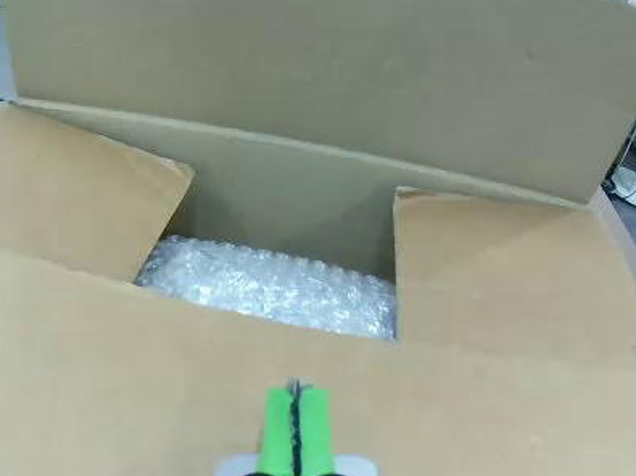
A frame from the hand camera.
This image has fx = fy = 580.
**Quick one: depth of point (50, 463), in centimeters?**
Approx. 13.3 centimeters.

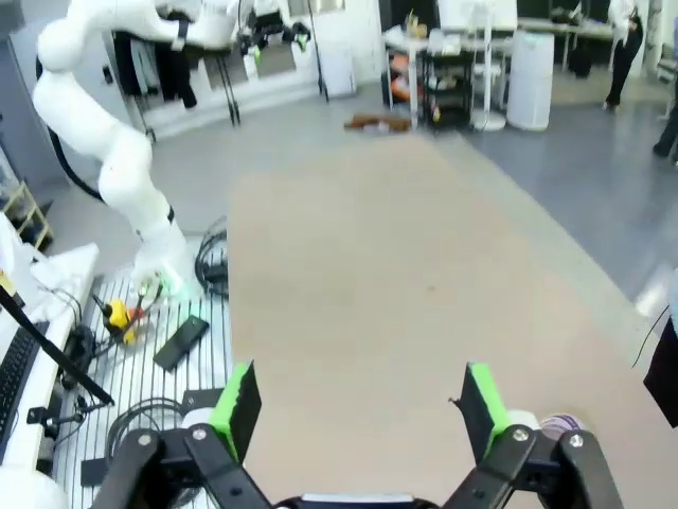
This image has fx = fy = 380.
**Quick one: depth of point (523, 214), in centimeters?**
Approx. 212.9 centimeters.

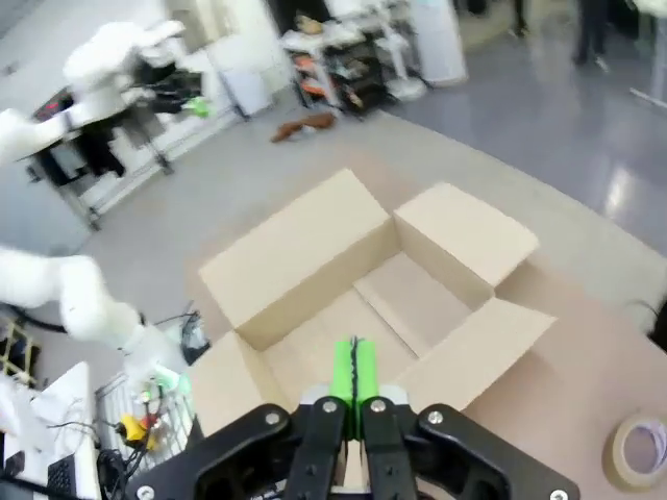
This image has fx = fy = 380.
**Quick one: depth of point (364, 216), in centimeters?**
Approx. 66.8 centimeters.

